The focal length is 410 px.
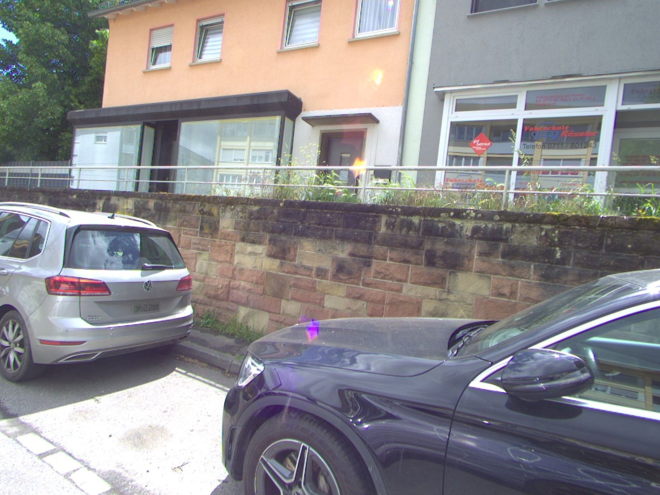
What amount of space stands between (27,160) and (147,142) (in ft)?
22.2

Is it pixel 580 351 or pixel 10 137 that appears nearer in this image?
pixel 580 351

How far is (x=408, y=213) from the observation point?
442cm

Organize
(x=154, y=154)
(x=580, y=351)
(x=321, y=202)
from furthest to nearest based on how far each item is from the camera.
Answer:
1. (x=154, y=154)
2. (x=321, y=202)
3. (x=580, y=351)

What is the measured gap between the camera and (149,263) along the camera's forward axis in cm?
399

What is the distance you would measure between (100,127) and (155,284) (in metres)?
10.9

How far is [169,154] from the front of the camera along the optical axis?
1249 centimetres

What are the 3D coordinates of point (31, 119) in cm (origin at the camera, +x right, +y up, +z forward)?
(-1055, 435, 1423)

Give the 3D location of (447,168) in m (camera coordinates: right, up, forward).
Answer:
(1.26, 0.81, 4.43)

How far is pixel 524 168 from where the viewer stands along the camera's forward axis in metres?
4.13

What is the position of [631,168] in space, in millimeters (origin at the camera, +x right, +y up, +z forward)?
(2629, 661, 3648)

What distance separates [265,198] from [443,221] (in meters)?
2.61

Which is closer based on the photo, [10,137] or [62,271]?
[62,271]

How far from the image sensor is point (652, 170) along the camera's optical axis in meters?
3.58

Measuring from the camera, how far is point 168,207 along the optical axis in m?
6.41

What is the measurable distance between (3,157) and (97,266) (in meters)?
15.8

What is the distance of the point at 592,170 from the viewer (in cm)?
378

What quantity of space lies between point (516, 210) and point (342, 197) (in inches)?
79.4

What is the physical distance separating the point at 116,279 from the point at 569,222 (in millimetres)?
4162

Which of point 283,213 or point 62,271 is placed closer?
point 62,271

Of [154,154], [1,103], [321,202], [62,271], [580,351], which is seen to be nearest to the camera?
[580,351]

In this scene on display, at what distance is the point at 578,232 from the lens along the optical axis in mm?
3665

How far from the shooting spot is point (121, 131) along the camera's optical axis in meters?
12.2
